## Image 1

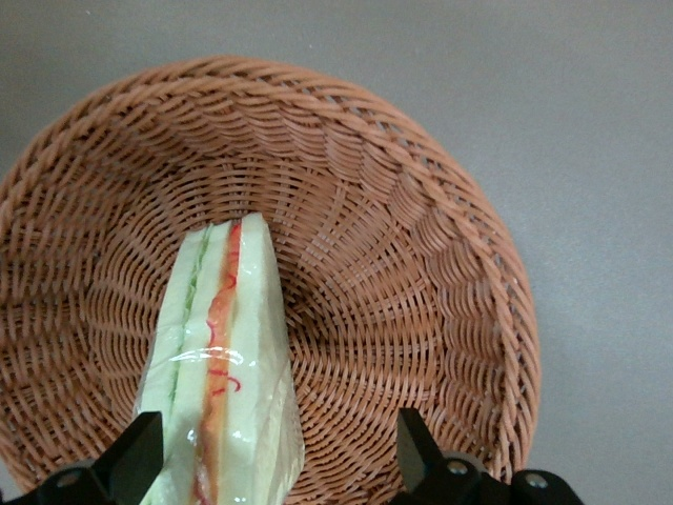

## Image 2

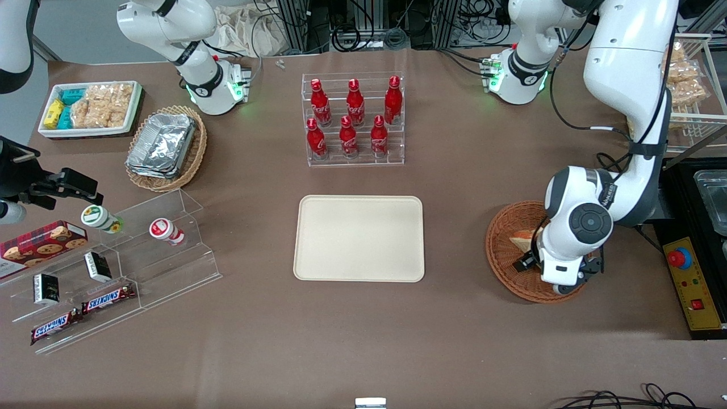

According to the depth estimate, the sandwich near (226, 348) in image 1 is seventeen centimetres from the camera.
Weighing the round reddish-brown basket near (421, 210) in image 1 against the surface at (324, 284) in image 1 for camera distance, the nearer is the round reddish-brown basket near (421, 210) in image 1.
